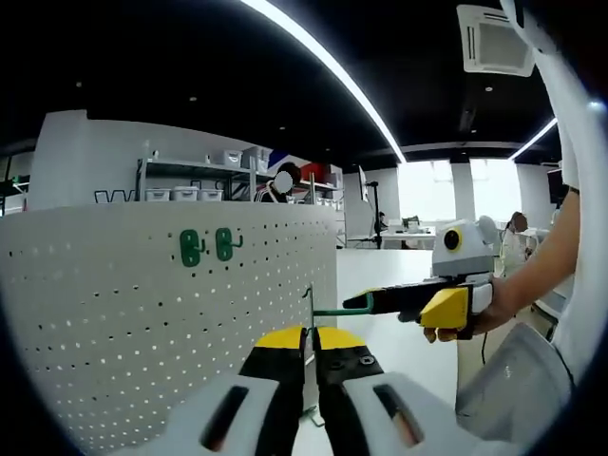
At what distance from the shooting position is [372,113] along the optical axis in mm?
2435

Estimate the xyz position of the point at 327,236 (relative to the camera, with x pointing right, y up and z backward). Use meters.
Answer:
(0.050, -0.008, -0.482)

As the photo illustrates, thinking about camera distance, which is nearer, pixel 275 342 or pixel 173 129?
pixel 275 342

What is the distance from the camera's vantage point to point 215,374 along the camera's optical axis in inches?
8.67

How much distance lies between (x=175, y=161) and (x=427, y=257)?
8.694 feet

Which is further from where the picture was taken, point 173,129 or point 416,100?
point 416,100

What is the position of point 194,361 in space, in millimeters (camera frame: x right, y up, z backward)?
(-151, -173, -198)

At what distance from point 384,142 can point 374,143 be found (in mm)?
234

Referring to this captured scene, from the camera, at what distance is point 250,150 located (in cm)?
265.7

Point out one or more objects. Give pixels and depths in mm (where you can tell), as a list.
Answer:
- white pegboard panel (143, 313): 155 mm
- thin green metal hook (334, 313)

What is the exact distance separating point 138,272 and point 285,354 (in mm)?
190

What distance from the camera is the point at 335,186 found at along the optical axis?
4.75 meters

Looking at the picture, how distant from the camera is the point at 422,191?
15.735 feet

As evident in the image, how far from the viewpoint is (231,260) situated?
26.3cm

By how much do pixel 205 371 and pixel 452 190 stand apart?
5969 millimetres

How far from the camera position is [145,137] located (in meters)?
1.75

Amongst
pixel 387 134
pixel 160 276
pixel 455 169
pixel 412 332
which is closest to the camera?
pixel 160 276

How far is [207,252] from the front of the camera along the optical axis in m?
0.23
